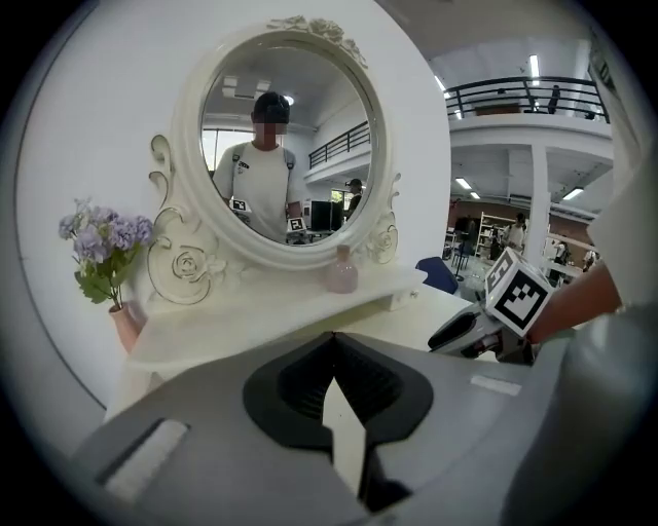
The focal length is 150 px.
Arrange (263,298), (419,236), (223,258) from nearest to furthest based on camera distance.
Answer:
(223,258), (263,298), (419,236)

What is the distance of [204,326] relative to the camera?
0.682ft

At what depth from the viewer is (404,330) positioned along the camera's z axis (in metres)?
0.353

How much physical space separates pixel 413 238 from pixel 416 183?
0.819 ft

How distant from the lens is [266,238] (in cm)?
28.8

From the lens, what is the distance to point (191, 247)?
0.210m

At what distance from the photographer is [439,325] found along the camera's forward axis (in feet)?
1.182

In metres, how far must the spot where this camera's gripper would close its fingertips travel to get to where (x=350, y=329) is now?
0.277

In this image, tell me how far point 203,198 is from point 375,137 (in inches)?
19.41

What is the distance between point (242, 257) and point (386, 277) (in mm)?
379

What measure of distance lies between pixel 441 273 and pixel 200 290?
1103 mm

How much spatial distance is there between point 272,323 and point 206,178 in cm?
26.6

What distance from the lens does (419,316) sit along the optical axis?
0.401 meters

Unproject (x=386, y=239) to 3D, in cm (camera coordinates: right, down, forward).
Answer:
(17.2, -6.6, 47.3)

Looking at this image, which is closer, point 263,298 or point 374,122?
point 263,298

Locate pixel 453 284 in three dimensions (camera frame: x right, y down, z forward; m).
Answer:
(0.807, 0.155, 0.866)

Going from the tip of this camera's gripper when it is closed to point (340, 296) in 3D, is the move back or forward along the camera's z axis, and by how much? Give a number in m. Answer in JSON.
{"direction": "forward", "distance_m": 0.229}

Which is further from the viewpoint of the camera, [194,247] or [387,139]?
[387,139]

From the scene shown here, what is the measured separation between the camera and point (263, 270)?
0.992 ft

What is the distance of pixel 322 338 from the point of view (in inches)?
3.81

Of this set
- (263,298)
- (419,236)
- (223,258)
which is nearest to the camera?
(223,258)

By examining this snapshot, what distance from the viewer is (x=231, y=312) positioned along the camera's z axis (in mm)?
254

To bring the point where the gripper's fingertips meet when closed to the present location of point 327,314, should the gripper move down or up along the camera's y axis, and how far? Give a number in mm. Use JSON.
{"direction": "down", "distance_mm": 50}

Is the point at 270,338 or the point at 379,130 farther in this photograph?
the point at 379,130

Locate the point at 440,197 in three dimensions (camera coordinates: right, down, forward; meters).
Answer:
(0.648, -0.376, 0.777)

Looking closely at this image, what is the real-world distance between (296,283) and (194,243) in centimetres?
22.2

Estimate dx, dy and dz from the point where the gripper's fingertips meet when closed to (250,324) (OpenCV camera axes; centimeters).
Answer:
(-14.5, 5.4, 12.4)
